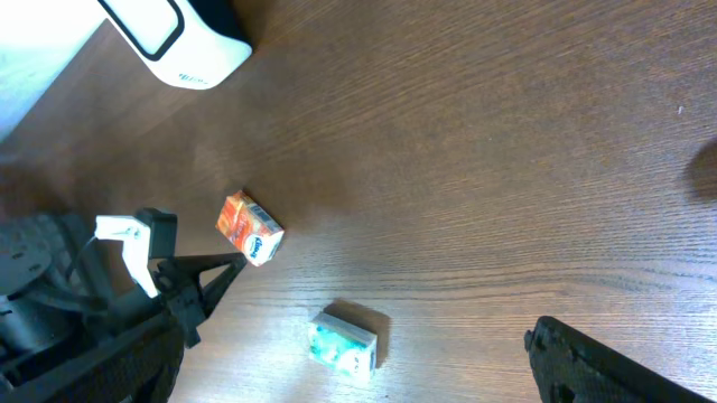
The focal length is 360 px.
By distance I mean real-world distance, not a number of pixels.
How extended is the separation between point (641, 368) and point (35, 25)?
65.0cm

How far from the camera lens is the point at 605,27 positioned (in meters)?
0.22

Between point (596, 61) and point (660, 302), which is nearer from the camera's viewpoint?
point (596, 61)

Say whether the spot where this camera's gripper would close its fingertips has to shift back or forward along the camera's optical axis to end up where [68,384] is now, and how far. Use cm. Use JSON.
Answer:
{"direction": "back", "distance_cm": 3.5}

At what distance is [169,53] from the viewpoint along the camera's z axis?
325mm

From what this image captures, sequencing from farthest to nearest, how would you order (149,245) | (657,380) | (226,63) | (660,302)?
(226,63), (149,245), (660,302), (657,380)

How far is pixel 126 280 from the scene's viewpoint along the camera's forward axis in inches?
25.78

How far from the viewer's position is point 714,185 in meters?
0.21

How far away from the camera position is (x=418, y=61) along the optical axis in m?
0.28

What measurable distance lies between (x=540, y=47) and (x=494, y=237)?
0.14 m

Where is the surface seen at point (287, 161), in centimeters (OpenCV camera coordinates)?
(-7.1, -4.1, 37.9)

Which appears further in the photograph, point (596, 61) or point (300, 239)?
point (300, 239)

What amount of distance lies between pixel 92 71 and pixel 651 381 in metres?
0.67

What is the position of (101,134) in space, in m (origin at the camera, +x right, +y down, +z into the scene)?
(-0.394, -0.102, 0.558)

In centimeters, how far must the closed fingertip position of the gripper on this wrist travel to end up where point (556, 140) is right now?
22.0

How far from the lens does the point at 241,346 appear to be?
1.722 ft

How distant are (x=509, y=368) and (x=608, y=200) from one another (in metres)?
0.17

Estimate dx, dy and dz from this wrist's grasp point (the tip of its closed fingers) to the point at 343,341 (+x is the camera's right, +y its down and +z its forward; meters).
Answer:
(-0.012, 0.111, 0.279)

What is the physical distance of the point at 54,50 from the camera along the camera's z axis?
0.52 metres

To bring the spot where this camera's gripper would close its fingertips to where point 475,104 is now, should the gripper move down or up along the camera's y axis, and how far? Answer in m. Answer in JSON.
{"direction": "up", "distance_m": 0.106}

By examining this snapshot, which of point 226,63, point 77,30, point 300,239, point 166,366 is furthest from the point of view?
point 77,30

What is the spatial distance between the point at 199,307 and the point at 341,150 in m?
0.21

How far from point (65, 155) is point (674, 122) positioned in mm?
827

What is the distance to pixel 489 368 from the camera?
0.33 metres

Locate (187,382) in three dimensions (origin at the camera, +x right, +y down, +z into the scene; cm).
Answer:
(-30.1, 32.6, 64.7)

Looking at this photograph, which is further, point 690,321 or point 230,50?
point 230,50

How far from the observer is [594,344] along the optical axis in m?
0.07
